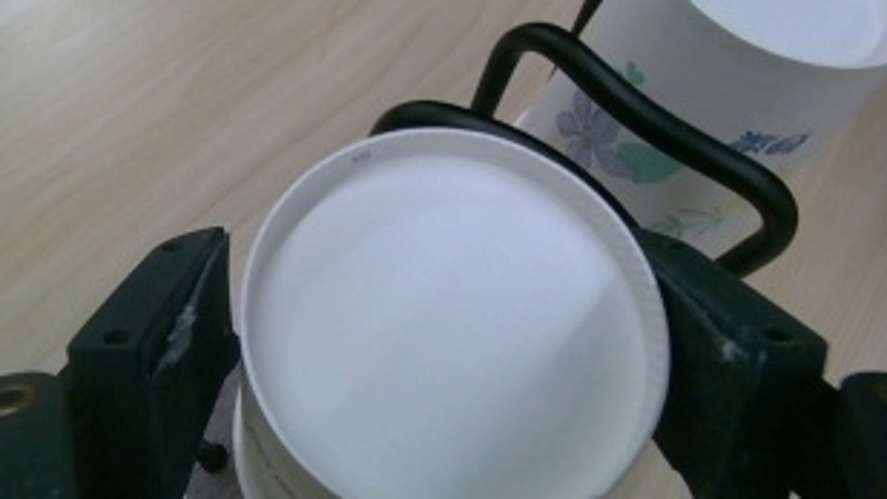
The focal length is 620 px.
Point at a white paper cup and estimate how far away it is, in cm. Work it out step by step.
Pixel: (454, 334)
Endpoints: (245, 351), (667, 351)
Apparent size = 667 - 245 = 422 px
Physical size ~ 5.3 cm
Distance from the camera = focal length * physical size / apparent size = 620 * 5.3 / 422 = 7.8 cm
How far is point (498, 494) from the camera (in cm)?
7.2
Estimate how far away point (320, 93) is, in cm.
27.5
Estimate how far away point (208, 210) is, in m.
0.243
